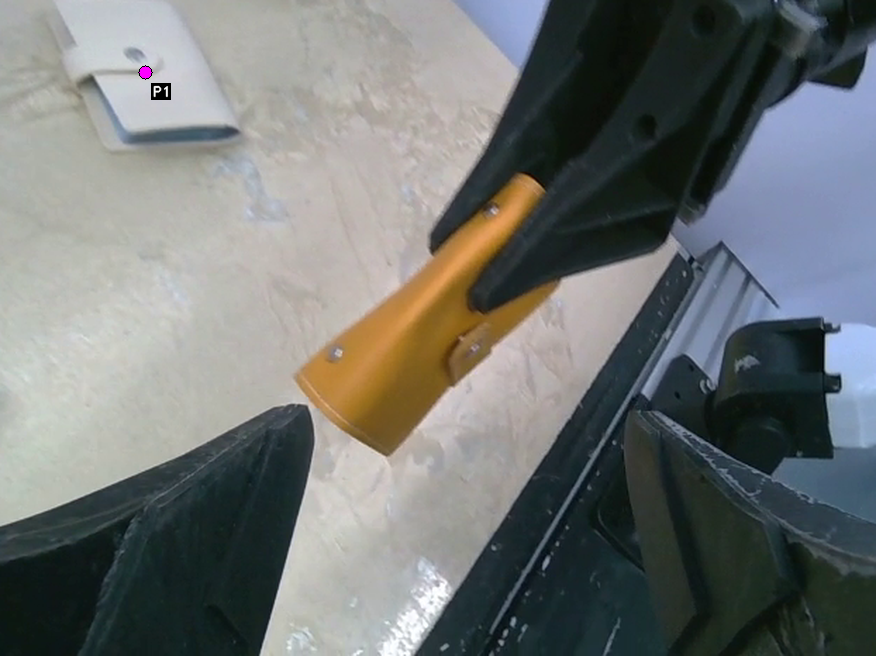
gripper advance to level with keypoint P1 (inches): 10.7
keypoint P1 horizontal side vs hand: left
